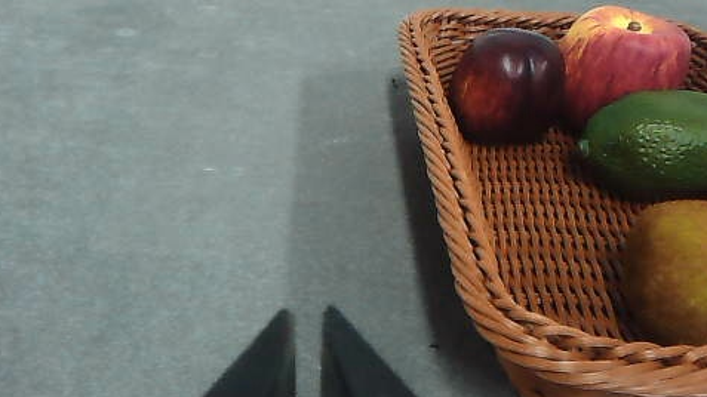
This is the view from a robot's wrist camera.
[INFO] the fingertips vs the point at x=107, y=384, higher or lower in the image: higher
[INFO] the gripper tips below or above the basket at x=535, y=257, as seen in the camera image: below
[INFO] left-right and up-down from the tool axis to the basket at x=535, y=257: 4.1 inches to the right and 3.1 inches down
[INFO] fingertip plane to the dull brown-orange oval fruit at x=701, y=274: 4.3 inches
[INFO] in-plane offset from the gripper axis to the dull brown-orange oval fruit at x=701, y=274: 5.5 inches to the right and 2.0 inches down
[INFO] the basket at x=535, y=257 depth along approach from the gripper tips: 6.8 inches
